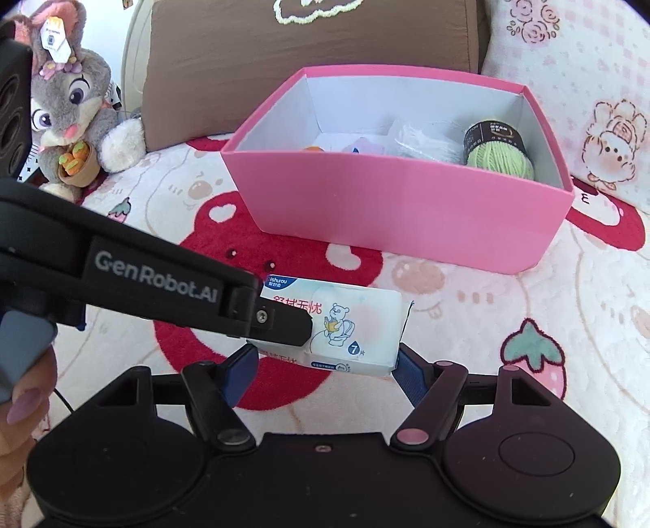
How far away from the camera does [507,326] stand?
0.709 feet

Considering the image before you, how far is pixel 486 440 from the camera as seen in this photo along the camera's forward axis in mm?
49

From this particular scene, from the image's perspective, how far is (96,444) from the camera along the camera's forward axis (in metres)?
0.044

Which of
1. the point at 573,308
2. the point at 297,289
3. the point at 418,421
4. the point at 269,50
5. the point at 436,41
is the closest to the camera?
the point at 418,421

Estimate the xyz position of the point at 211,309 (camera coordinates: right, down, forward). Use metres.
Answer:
(-0.029, 0.007, 0.076)

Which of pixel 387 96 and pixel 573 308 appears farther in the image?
pixel 387 96

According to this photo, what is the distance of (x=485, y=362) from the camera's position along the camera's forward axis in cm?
20.5

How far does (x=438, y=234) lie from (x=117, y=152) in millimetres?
586

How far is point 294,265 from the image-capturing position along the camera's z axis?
0.943 ft

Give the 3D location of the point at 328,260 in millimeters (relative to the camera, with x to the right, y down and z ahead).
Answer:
(7, -20, 287)

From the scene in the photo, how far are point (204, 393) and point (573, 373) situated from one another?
26.4 centimetres

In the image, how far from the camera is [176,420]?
0.207m

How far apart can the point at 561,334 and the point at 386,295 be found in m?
0.189

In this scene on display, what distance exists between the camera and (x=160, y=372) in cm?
24.0

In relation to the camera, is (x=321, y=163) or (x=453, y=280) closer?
(x=321, y=163)

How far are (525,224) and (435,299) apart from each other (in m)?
0.100

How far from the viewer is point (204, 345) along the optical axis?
0.830 feet

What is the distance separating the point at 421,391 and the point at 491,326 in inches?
6.30

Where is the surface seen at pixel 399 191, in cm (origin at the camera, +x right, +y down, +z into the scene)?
(5.7, -6.5, 21.0)

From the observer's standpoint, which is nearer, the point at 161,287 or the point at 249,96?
the point at 161,287

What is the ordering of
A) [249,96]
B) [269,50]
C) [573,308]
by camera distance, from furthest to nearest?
1. [249,96]
2. [269,50]
3. [573,308]

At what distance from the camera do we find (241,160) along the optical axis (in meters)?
0.232

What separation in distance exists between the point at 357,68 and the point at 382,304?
31.9 centimetres
